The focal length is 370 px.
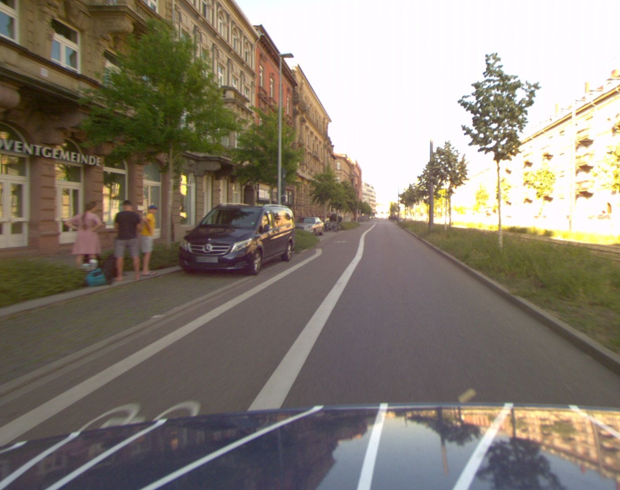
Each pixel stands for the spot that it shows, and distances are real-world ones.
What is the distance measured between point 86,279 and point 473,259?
9.50 metres

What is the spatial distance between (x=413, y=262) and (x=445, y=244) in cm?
405

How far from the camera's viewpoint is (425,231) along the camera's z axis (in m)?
25.4

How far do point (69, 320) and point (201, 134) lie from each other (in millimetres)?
6844

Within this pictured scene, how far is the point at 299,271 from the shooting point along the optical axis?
11.7 m

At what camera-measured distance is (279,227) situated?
41.2ft

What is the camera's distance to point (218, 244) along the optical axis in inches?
379

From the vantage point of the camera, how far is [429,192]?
29379 millimetres

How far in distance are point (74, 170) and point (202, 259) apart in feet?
29.7

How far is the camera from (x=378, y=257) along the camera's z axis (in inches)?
567

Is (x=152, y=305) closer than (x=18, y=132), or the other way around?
(x=152, y=305)

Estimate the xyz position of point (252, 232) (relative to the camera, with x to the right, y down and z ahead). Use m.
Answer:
(-1.42, -0.37, 10.51)

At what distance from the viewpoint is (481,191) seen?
4746 cm

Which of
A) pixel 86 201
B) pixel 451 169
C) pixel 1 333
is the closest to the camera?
pixel 1 333

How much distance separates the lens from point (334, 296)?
309 inches

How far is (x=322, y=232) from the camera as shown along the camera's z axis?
2927cm

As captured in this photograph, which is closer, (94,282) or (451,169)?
(94,282)

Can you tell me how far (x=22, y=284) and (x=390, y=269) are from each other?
8.07m

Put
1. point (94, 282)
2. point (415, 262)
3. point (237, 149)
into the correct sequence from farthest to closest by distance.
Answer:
point (237, 149) > point (415, 262) > point (94, 282)

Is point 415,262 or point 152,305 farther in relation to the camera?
point 415,262

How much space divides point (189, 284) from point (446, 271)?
21.7 feet

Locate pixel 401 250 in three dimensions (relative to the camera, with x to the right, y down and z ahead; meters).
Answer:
(4.31, 0.24, 16.44)

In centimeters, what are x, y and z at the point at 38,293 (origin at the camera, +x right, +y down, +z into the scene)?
(-446, 79, 746)
